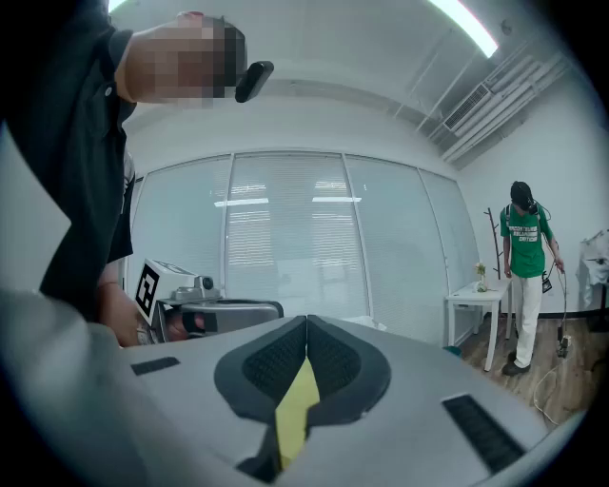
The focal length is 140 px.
What is the depth value of the point at column 200, row 131? Roughly is fine. Approximately 117 cm.
What is the depth value of the point at column 325, row 131? Roughly is fine. Approximately 135 cm.
What is the depth value of the point at column 332, row 188? Roughly is fine. Approximately 122 cm.
What is the depth value of the point at column 286, row 118? Roughly is fine. Approximately 133 cm.
What is the depth value of the point at column 202, row 263? Roughly is fine. Approximately 93 cm.
What is the depth value of the point at column 286, row 285? Roughly is fine. Approximately 101 cm.
How far does the point at column 407, row 304 lie from the point of view of this shot? Roughly is fine. Approximately 107 cm.
Determine the distance from the point at column 325, row 131 to the point at column 200, row 131. Roughly is fine. Approximately 145 cm.
